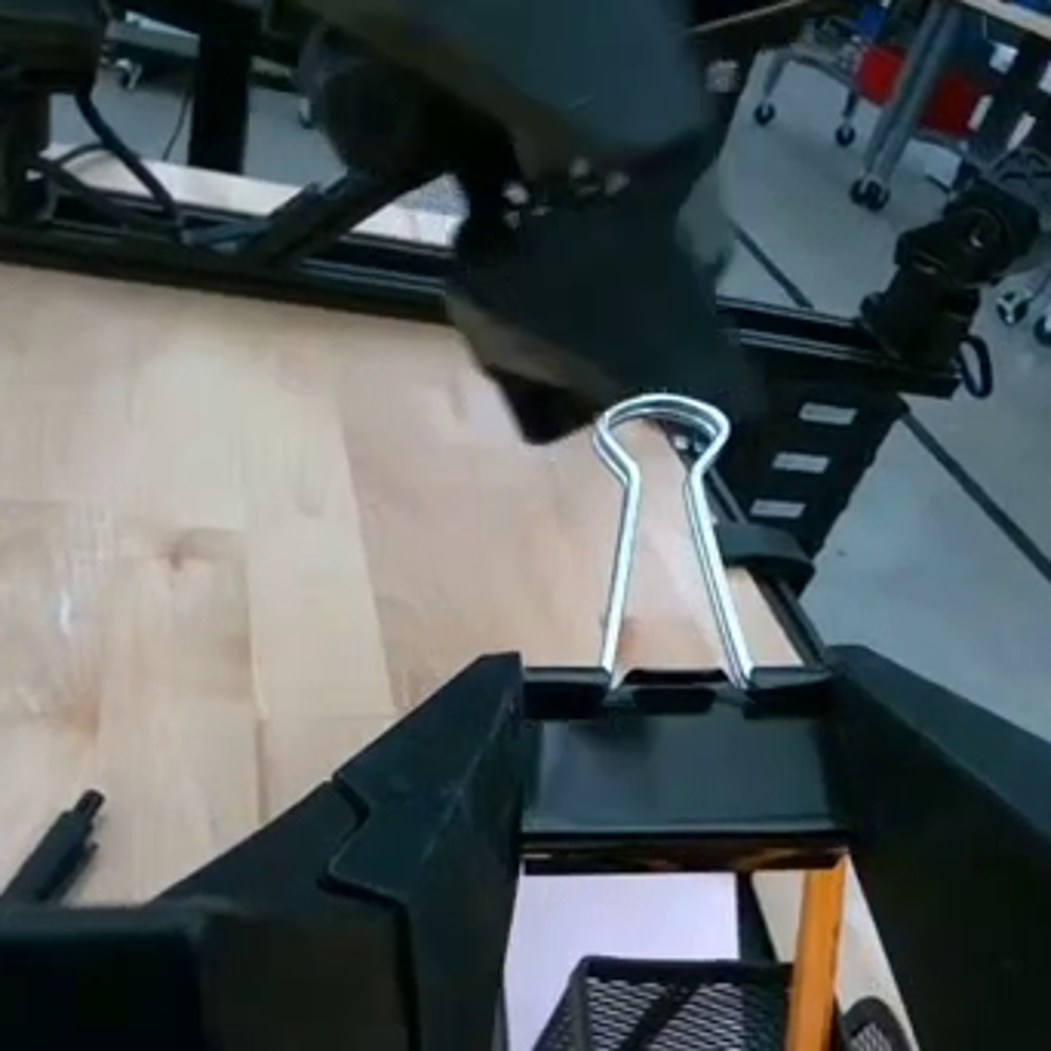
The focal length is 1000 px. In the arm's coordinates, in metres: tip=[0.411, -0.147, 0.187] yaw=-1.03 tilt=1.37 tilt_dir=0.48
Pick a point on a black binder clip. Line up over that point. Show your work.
Black binder clip: pixel (677, 757)
Spot straight below the gripper: (668, 681)
Error right in the picture ≈ -0.001 m
Error up in the picture ≈ -0.013 m
Picture right, in the arm's axes = (cos(yaw), sin(yaw)) = (cos(-1.03), sin(-1.03)) = (0.515, -0.857)
Picture up, in the arm's axes = (-sin(yaw), cos(yaw)) = (0.857, 0.515)
Move = error right × picture right + error up × picture up = -0.001 × (0.515, -0.857) + (-0.013) × (0.857, 0.515) = (-0.012, -0.006) m
New position = tip + move = (0.411, -0.147) + (-0.012, -0.006) = (0.399, -0.153) m
Distance to move = √((-0.012)² + (-0.006)²) = 0.013 m
Lined up before the move (within 0.02 m)? 0.013 < 0.02, so yes
